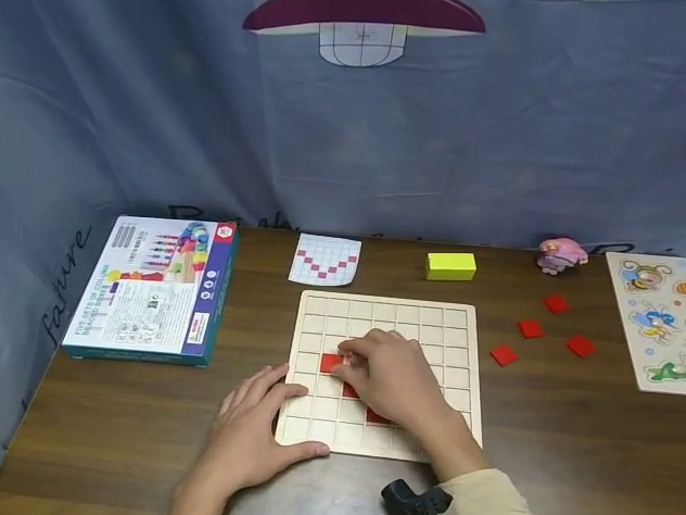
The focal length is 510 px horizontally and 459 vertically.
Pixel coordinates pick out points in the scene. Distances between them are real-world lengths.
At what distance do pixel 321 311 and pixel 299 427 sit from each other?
166 millimetres

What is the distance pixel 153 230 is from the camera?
68.7 cm

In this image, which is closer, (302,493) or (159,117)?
(302,493)

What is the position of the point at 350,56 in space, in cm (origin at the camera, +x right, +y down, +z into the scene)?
(0.6, -20.3, 48.8)

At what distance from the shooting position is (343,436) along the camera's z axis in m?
0.551

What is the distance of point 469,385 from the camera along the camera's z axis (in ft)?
1.939

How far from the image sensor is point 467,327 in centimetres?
64.4

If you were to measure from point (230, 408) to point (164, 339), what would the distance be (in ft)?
0.403

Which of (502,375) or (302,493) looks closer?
(302,493)

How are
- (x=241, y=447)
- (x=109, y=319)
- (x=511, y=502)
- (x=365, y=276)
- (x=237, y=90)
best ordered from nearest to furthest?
(x=511, y=502)
(x=241, y=447)
(x=237, y=90)
(x=109, y=319)
(x=365, y=276)

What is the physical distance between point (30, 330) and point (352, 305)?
0.385 m

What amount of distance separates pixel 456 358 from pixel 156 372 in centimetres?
36.0

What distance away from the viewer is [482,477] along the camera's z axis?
0.442 m

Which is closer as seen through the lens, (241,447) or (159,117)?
(241,447)

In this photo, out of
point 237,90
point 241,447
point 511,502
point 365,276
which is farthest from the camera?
point 365,276

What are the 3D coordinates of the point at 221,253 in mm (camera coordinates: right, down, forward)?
(-162, -5, 671)

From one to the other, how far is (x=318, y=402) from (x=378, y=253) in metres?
0.255

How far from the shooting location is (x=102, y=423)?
54.0 cm

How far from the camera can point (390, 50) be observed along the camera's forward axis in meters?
0.487

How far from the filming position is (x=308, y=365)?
1.958 ft

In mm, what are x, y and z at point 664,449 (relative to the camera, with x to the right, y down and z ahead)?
(350, 232, 556)

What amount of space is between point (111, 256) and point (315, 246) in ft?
0.905

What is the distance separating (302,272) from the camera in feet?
2.278
